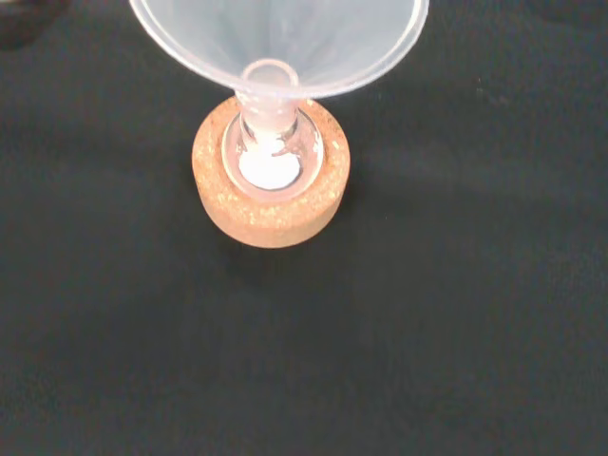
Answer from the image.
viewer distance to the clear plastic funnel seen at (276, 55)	9 in
